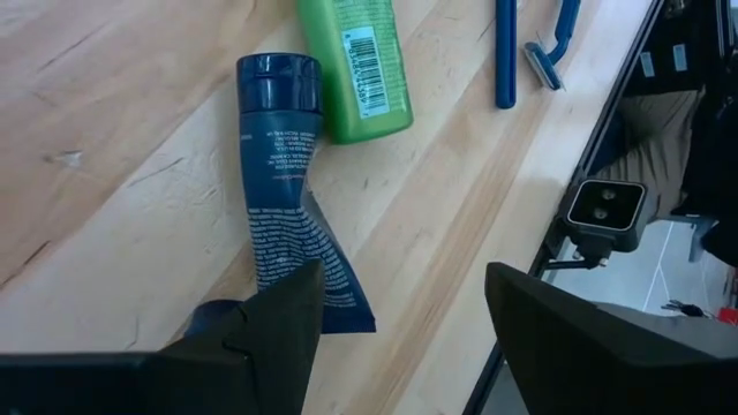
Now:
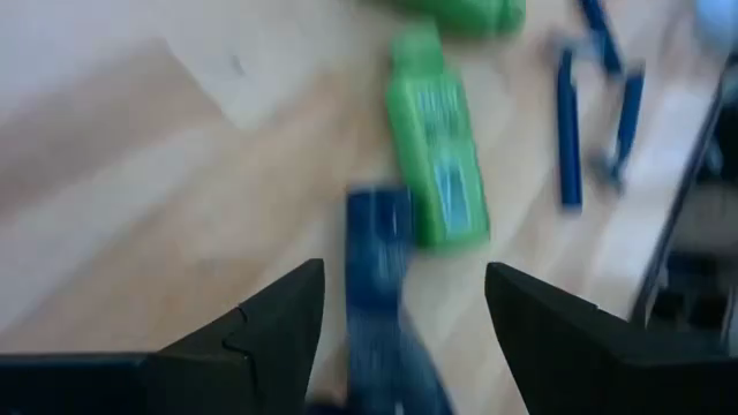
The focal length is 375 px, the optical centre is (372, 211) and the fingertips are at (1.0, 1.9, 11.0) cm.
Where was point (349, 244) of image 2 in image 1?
[242, 128]
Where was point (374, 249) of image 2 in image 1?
[271, 125]
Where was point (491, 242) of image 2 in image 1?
[418, 137]
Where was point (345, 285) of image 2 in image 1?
[243, 179]
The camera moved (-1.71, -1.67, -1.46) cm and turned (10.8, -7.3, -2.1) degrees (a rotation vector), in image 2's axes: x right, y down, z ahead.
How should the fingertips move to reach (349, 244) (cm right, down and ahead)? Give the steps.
Same point in image 1: (242, 128)
Lens distortion: small
With the camera's turn undone = (242, 128) rotated by (-10.8, 7.3, 2.1) degrees = (298, 198)
Disparity in x = 298 - 349 = -51 px
Pixels from centre = 298 - 372 = -74 px
Depth = (focal length · move right - pixels from centre · move ahead) / disparity = (375 · (-1.71) - (-74) · (-1.46)) / (-51) = (-641.25 - 108.04) / (-51) = -749.29 / (-51) = 14.7 cm
Right of the camera = (x - centre x) · depth / focal length = (349 - 372) · 14.7 / 375 = -0.9 cm
Down from the camera = (y - centre y) · depth / focal length = (244 - 211) · 14.7 / 375 = 1.3 cm
Offset = (right, down, depth) - fingertips = (-0.9, 1.3, 14.7) - (1.0, 1.9, 11.0) = (-1.9, -0.6, 3.7) cm
If I closed now, would that point be between the fingertips? no
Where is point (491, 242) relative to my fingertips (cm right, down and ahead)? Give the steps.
Same point in image 1: (418, 137)
Lens distortion: small
With the camera's turn undone = (418, 137) rotated by (-10.8, 7.3, 2.1) degrees = (468, 210)
Disparity in y = 210 - 242 = -32 px
Pixels from centre = 210 - 211 = -1 px
Depth = (focal length · move down - pixels from centre · move ahead) / disparity = (375 · (-1.67) - (-1) · (-1.46)) / (-32) = (-626.25 - 1.46) / (-32) = -627.71 / (-32) = 19.6 cm
Right of the camera = (x - centre x) · depth / focal length = (491 - 372) · 19.6 / 375 = 6.2 cm
Down from the camera = (y - centre y) · depth / focal length = (242 - 211) · 19.6 / 375 = 1.6 cm
Offset = (right, down, depth) - fingertips = (6.2, 1.6, 19.6) - (1.0, 1.9, 11.0) = (5.2, -0.3, 8.6) cm
If I closed now, would that point be between the fingertips? no
